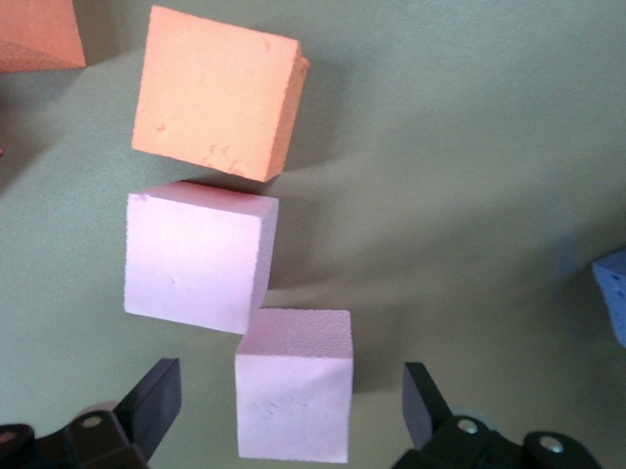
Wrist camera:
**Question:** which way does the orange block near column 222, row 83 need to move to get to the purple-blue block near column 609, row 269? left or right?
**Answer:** Right

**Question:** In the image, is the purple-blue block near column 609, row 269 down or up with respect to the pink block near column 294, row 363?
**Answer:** Up

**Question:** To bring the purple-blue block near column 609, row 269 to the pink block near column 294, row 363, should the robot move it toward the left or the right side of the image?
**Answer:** Left

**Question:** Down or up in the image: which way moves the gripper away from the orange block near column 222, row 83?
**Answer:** Down

